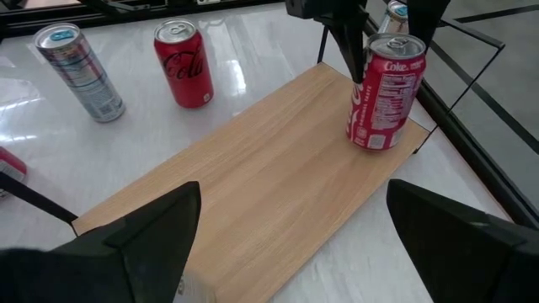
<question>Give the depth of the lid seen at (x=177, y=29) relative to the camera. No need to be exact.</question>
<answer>36 cm.</answer>
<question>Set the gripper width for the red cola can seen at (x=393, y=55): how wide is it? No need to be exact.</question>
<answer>6 cm.</answer>
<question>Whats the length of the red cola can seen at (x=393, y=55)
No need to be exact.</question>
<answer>13 cm.</answer>
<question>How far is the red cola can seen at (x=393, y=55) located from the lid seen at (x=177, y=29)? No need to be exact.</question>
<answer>27 cm.</answer>
